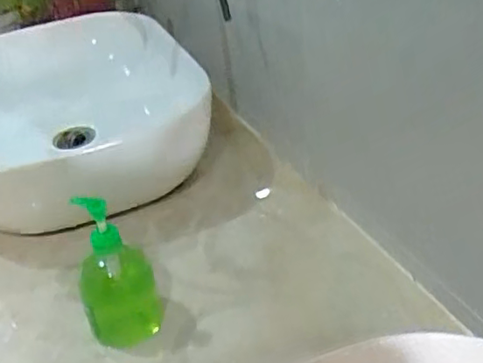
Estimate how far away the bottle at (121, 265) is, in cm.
62.4
